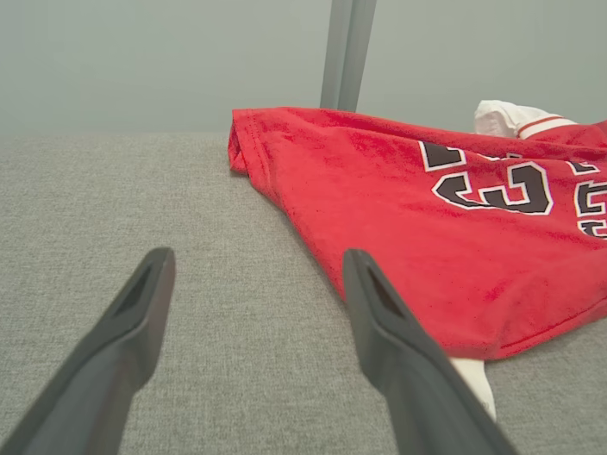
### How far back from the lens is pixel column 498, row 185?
31.8 cm.

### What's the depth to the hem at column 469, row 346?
20.2 cm.

